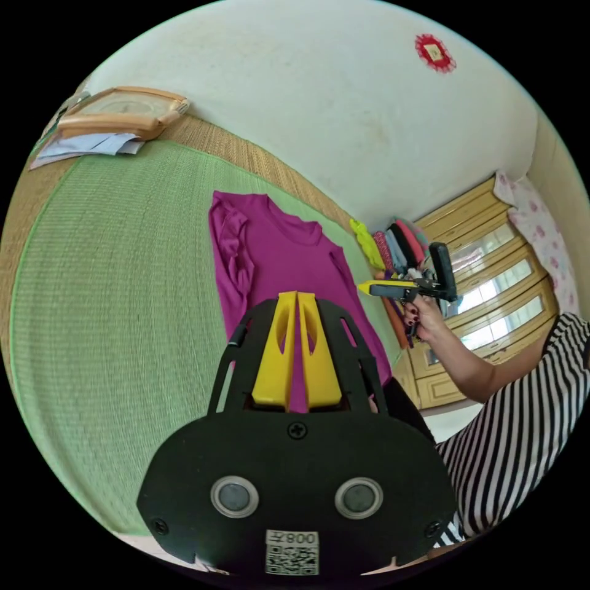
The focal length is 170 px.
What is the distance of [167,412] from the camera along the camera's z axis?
176 millimetres

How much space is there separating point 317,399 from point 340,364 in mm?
20

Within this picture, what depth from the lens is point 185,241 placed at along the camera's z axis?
0.306 m

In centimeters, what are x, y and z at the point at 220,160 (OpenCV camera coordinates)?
(-28.3, -51.1, 47.5)

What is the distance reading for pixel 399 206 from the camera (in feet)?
5.020

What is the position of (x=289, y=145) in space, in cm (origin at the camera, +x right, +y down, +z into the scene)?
(-4.9, -91.2, 78.3)

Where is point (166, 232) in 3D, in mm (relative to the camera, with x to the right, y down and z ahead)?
(-268, -139, 279)

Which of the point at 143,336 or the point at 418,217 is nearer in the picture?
the point at 143,336

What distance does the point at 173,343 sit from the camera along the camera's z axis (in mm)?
227

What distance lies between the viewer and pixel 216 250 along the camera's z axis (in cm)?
34.3

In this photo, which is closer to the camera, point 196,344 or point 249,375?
point 249,375

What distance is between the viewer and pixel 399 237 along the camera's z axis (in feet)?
5.002

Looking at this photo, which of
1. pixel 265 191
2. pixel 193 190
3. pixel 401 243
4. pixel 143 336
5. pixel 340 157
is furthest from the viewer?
pixel 401 243

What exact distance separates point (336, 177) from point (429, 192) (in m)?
1.193

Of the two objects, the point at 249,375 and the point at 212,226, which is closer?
the point at 249,375

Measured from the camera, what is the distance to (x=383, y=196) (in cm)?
135.9

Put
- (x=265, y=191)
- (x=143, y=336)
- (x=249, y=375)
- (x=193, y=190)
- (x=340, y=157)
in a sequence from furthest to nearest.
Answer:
(x=340, y=157), (x=265, y=191), (x=193, y=190), (x=143, y=336), (x=249, y=375)

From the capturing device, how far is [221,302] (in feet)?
1.047

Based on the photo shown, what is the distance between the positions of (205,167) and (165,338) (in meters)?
0.536

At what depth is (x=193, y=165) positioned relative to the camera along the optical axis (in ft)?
1.253

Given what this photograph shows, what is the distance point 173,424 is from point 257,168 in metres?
0.914

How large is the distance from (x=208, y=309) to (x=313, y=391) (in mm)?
288

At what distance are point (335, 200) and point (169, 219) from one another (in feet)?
4.533
